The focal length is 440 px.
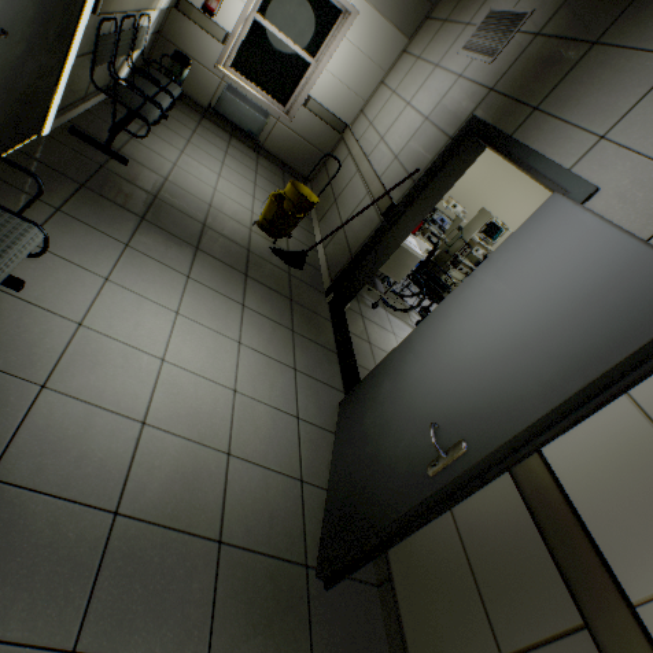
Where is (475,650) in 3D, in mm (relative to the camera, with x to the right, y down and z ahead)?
(628, 1382, 1907)

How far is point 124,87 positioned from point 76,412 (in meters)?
3.55

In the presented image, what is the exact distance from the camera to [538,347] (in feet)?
6.10

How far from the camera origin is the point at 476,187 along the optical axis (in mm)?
7981

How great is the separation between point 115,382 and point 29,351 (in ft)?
1.42

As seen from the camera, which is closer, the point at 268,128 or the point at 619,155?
the point at 619,155

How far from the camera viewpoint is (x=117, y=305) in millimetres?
2709

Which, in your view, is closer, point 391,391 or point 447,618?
point 447,618

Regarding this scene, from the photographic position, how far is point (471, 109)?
4.07 m

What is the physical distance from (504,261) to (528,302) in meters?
0.54

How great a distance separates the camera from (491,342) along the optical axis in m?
2.17

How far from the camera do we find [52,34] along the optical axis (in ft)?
9.16

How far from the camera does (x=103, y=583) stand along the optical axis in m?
1.63

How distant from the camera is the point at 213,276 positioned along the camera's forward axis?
12.0ft

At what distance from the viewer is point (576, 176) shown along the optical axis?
262cm

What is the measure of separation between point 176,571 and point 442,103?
15.5ft

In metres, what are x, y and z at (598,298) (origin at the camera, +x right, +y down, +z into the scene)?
(1.04, -0.11, 1.74)

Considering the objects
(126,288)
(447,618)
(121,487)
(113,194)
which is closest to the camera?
(121,487)

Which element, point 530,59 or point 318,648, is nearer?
point 318,648

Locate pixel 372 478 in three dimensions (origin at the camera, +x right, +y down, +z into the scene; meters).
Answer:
(0.24, 0.80, 2.33)

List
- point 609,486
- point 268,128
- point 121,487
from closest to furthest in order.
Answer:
1. point 609,486
2. point 121,487
3. point 268,128

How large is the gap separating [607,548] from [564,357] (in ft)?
2.39

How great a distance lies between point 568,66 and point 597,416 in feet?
8.50
